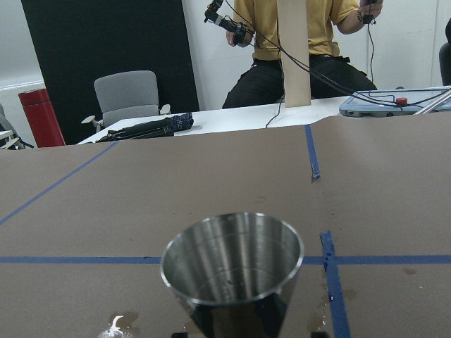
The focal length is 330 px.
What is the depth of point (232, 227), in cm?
13.9
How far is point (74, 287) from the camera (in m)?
0.287
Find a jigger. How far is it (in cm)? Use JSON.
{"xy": [230, 267], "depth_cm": 14.6}
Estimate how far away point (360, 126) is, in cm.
57.7
